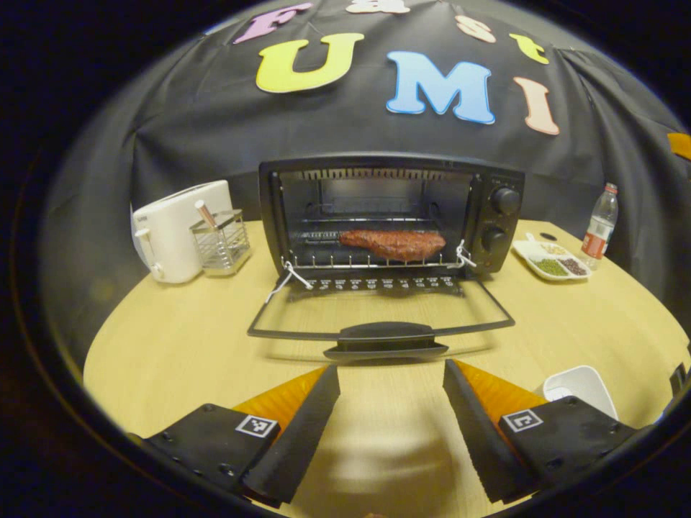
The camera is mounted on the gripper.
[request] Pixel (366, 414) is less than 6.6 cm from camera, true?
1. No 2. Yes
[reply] 1
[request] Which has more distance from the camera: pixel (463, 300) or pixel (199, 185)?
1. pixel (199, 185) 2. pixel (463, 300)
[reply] 1
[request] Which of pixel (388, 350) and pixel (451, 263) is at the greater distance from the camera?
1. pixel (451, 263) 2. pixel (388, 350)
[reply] 1
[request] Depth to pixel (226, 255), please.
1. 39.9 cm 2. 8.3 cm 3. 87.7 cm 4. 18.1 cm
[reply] 1
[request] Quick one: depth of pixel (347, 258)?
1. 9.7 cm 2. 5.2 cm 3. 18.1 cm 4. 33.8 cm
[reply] 4
